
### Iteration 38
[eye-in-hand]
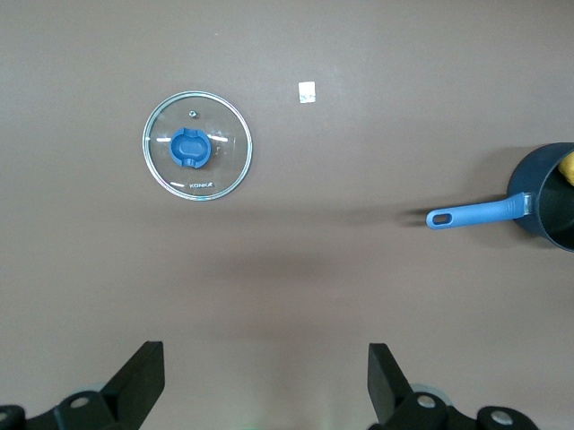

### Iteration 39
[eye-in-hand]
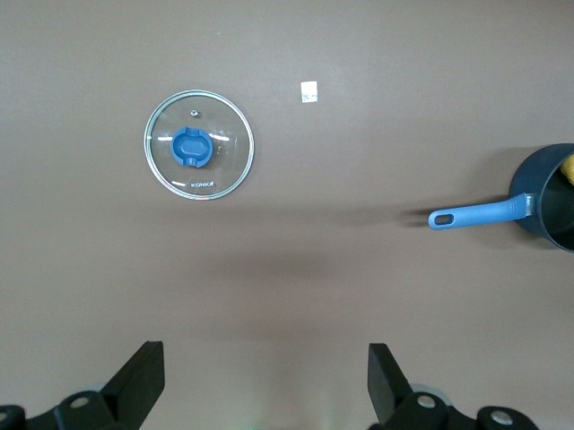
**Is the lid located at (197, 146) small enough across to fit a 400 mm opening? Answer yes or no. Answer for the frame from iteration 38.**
yes

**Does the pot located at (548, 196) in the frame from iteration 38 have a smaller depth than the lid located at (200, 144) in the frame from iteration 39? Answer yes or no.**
no

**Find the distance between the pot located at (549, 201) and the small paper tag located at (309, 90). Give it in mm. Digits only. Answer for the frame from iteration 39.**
453

